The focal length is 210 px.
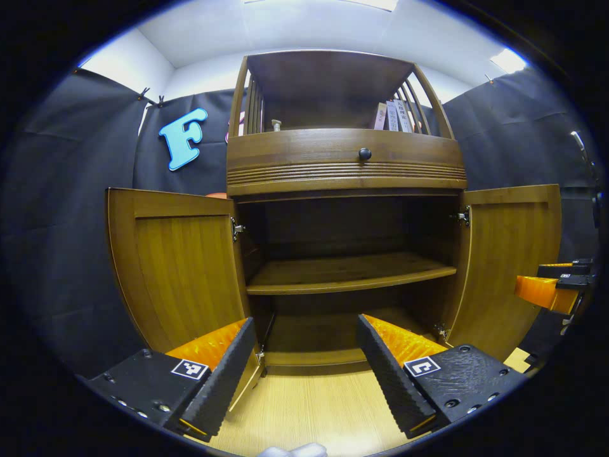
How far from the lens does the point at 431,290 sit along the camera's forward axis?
0.503 meters

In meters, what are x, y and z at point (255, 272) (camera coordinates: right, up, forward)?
(-0.127, -0.128, 0.499)

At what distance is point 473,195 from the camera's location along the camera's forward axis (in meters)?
0.318

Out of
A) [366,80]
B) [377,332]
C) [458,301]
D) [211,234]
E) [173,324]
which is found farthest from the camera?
[366,80]

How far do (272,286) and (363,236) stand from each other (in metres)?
0.437

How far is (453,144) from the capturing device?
0.345 metres

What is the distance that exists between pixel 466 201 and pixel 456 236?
101mm

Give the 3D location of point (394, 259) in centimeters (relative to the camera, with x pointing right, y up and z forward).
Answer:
(27.2, -10.6, 56.7)

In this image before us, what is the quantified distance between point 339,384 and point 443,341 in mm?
318

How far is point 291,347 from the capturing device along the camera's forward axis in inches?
19.72

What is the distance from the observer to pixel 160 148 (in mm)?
683

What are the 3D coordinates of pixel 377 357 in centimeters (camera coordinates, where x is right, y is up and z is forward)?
(4.3, -8.8, 9.3)

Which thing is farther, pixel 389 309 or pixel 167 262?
pixel 389 309

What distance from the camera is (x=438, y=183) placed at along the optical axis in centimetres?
35.2

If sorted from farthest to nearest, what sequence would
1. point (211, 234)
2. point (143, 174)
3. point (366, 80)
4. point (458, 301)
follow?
point (143, 174) → point (366, 80) → point (458, 301) → point (211, 234)

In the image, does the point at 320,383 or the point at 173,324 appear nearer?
the point at 173,324

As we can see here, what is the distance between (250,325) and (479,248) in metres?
0.448

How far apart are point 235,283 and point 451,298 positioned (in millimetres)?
516

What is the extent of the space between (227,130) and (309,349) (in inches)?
39.03

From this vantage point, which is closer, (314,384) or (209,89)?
(314,384)

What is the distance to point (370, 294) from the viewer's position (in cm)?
73.2

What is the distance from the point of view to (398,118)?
552mm

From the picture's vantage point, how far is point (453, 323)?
35.9cm
